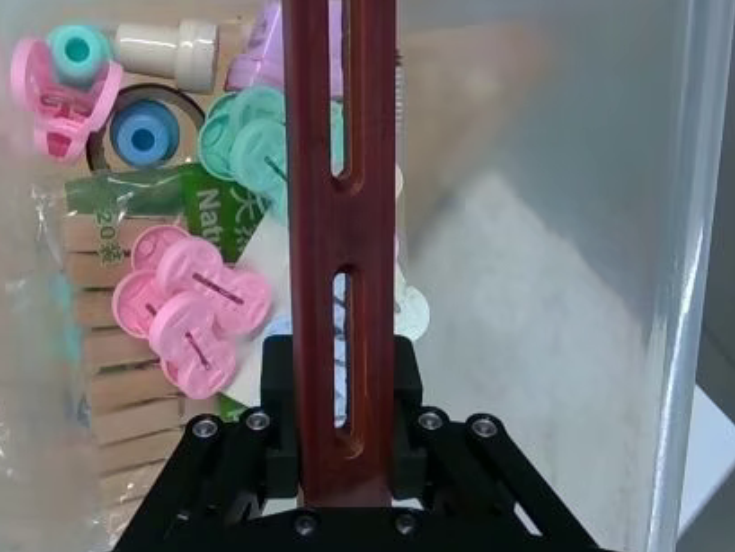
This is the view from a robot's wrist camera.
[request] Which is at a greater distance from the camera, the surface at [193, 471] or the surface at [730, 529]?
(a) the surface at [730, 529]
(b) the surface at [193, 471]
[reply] a
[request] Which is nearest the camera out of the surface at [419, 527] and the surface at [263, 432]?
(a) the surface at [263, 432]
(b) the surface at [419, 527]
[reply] b
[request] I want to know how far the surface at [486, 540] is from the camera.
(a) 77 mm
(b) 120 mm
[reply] b
